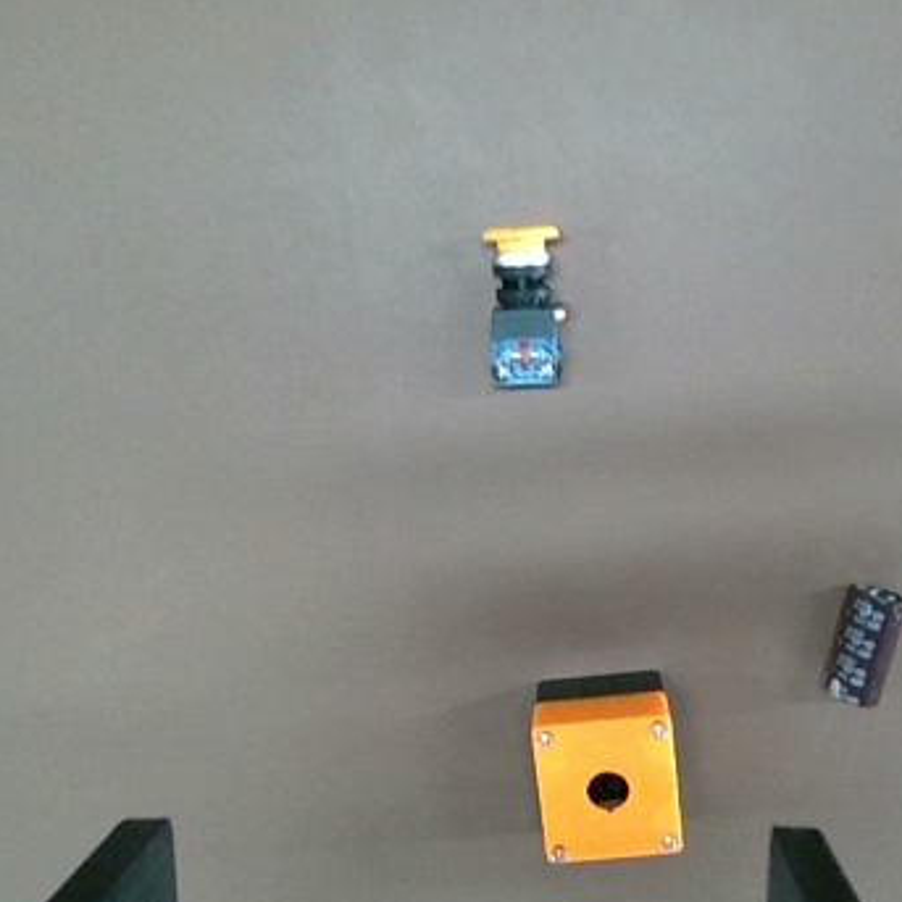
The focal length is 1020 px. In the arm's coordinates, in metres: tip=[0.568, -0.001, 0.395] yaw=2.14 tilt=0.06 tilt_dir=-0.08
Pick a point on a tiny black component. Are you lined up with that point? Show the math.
Tiny black component: at (871, 616)
Going straight down, the gripper lands at: (548, 471)
Offset right in the image ≈ 0.173 m
Offset up in the image ≈ -0.076 m
Image right, in the arm's axes = (cos(yaw), sin(yaw)) = (cos(2.14), sin(2.14)) = (-0.539, 0.842)
Image up, in the arm's axes = (-sin(yaw), cos(yaw)) = (-0.842, -0.539)
Move = offset right * image right + offset up * image up = 0.173 * (-0.539, 0.842) + (-0.076) * (-0.842, -0.539) = (-0.029, 0.187) m
New position = tip + move = (0.568, -0.001) + (-0.029, 0.187) = (0.539, 0.186) m
Length of the move = sqrt((-0.029)^2 + 0.187^2) = 0.189 m
Lined up (within 0.02 m)? 0.189 >= 0.02, so no
